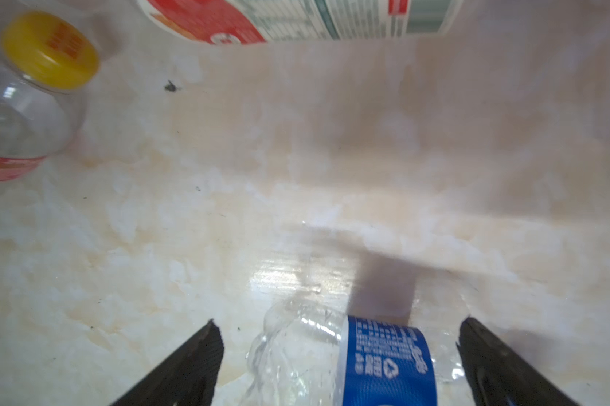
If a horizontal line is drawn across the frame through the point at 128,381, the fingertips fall above it.
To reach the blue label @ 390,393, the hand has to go right.
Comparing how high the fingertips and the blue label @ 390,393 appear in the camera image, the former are higher.
